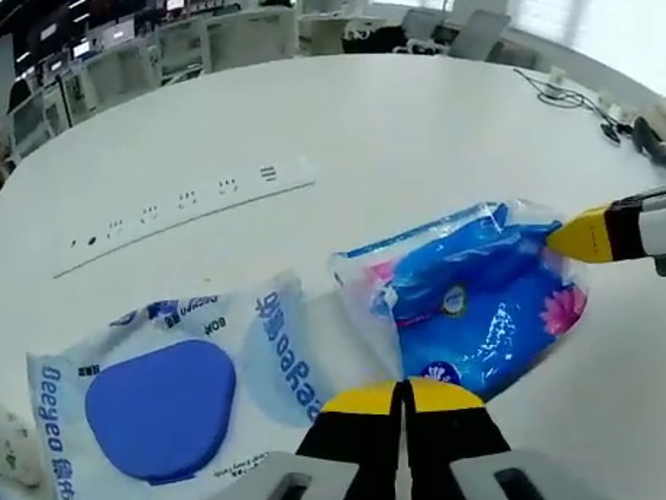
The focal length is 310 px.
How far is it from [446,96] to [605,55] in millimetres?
1847

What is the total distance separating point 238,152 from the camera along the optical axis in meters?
0.329

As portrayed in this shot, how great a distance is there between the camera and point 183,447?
0.380ft

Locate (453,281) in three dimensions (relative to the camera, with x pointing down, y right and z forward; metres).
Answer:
(0.016, 0.061, 0.147)

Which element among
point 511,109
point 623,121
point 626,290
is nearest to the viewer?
point 626,290

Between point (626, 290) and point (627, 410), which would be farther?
point (626, 290)

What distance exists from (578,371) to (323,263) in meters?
0.192

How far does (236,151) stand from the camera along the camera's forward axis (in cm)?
33.1

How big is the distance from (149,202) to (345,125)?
0.833ft

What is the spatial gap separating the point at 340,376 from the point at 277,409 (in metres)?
0.041

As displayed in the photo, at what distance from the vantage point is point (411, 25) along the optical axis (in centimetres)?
202.7

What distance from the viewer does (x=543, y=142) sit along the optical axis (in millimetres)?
379

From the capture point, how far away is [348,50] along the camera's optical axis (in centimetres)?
200.2

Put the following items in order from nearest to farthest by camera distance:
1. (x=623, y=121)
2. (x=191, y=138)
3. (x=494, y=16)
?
(x=191, y=138) < (x=623, y=121) < (x=494, y=16)

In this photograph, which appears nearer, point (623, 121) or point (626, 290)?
point (626, 290)

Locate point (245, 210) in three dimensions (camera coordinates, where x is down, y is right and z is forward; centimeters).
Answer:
(-3.3, -7.6, 25.7)

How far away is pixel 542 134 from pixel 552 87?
550 millimetres

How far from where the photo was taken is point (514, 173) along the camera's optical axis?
30.3cm

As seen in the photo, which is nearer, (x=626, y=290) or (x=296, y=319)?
(x=296, y=319)

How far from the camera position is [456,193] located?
0.271 meters

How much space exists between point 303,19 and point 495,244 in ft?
10.144

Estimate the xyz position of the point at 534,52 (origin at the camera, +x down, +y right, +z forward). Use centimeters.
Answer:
(-143.8, 135.0, 149.3)

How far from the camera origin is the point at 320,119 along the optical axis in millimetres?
391
